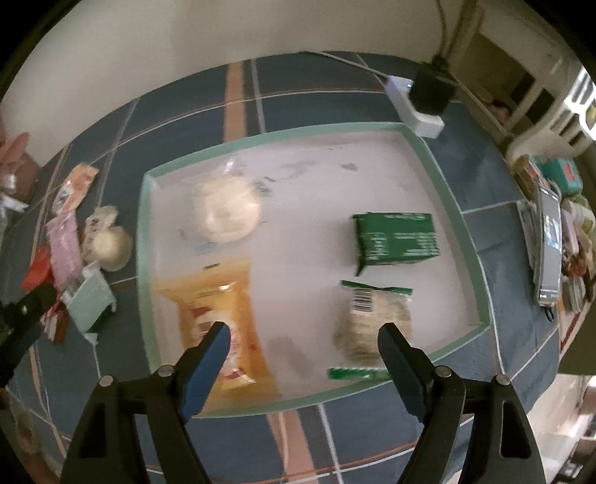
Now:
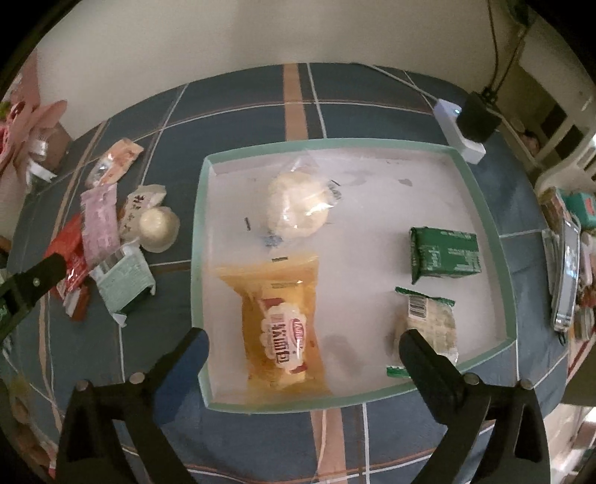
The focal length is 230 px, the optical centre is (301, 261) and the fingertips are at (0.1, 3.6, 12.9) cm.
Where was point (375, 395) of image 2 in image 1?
[329, 395]
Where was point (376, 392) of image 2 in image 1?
[330, 393]
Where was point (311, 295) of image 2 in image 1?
[245, 299]
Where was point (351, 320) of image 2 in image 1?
[296, 319]
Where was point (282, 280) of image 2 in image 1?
[211, 288]
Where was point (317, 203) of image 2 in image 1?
[243, 205]
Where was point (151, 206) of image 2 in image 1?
[105, 228]
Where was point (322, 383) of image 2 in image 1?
[270, 386]
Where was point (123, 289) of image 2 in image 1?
[89, 310]
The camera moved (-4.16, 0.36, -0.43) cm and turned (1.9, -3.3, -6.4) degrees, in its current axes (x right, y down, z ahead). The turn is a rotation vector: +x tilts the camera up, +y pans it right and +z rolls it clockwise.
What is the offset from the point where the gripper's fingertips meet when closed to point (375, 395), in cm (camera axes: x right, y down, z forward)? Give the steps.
In image 1: (329, 395)
Lens distortion: too large to triangulate
Depth ≈ 14.3 cm
Right of the camera ≈ 5.5 cm
Down from the camera ≈ 10.0 cm
Offset = (right, down, depth) − fingertips = (5.5, 10.0, 14.3) − (0.1, 3.6, 12.9) = (5.4, 6.4, 1.4) cm
Between the fingers? no
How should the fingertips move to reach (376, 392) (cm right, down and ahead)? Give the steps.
In image 1: (330, 393)
Lens distortion: too large to triangulate
Depth ≈ 14.6 cm
Right of the camera ≈ 5.7 cm
Down from the camera ≈ 10.0 cm
Offset = (right, down, depth) − fingertips = (5.7, 10.0, 14.6) − (0.1, 3.6, 12.9) = (5.6, 6.4, 1.7) cm
Between the fingers? no
